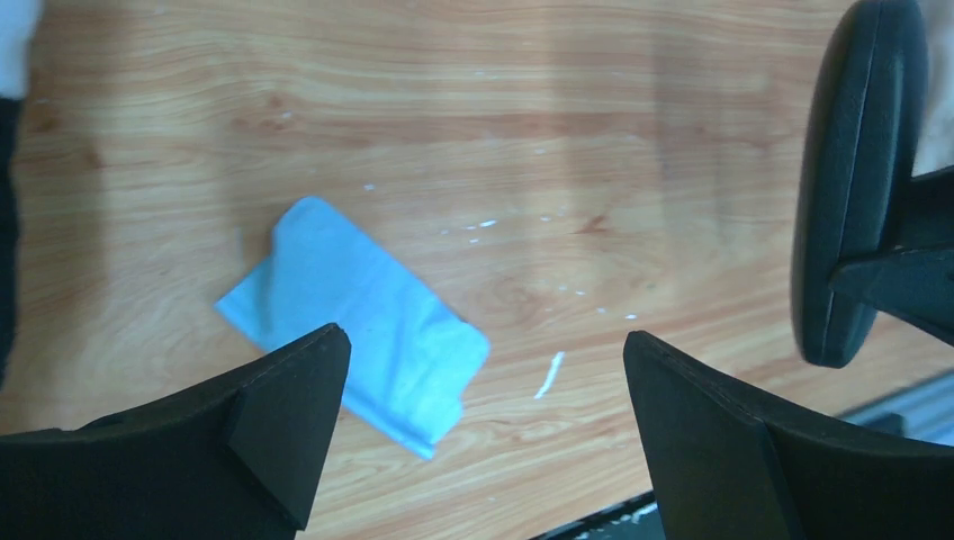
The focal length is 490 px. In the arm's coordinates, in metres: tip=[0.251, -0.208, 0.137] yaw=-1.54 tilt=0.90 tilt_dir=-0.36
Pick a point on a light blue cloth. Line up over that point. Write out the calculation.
Light blue cloth: at (329, 280)
Spot straight below the gripper: (386, 294)
Offset right in the image ≈ -0.030 m
Offset up in the image ≈ 0.008 m
Image right, in the arm's axes = (cos(yaw), sin(yaw)) = (cos(-1.54), sin(-1.54)) = (0.031, -1.000)
Image up, in the arm's axes = (-sin(yaw), cos(yaw)) = (1.000, 0.031)
Move = offset right × image right + offset up × image up = -0.030 × (0.031, -1.000) + 0.008 × (1.000, 0.031) = (0.007, 0.030) m
Target = tip + move = (0.251, -0.208) + (0.007, 0.030) = (0.258, -0.178) m
Length of the move = √(0.007² + 0.030²) = 0.031 m
Lined up before moving (within 0.02 m)? 0.031 ≥ 0.02, so no
